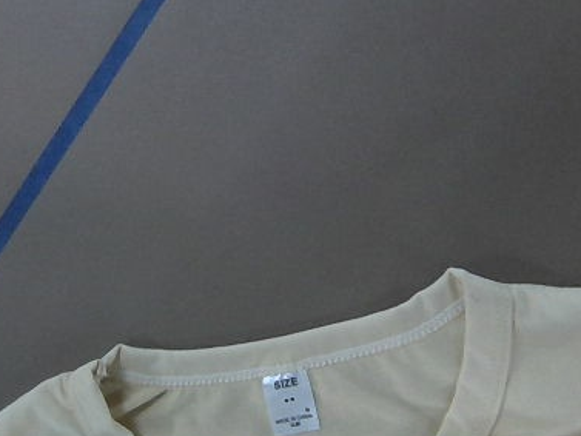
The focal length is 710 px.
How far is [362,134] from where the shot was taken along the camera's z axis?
12.08 inches

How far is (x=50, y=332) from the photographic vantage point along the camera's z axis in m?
0.329

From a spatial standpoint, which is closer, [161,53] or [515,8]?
[515,8]

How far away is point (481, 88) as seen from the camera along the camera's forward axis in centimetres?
29.8

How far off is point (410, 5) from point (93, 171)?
16.1 cm

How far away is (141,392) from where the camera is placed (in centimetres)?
32.2

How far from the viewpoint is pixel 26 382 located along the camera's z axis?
332 millimetres

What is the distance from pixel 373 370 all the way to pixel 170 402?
0.300ft

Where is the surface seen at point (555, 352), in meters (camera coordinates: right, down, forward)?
(0.105, 0.053, 0.293)

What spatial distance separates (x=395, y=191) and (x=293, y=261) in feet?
0.173

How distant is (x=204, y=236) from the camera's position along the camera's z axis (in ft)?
1.044

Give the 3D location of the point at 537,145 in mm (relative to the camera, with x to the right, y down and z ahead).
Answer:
(100, -30, 294)

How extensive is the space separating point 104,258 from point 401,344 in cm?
13.8

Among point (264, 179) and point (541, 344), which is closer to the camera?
point (541, 344)

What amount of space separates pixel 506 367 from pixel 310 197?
0.105 metres

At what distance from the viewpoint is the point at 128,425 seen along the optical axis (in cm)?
32.2

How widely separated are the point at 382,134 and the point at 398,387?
0.348 feet

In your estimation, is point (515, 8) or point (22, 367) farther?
point (22, 367)

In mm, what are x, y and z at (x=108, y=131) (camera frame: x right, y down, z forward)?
(-85, -40, 327)

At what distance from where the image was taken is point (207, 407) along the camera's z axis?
1.036ft

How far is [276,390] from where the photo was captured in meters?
0.309
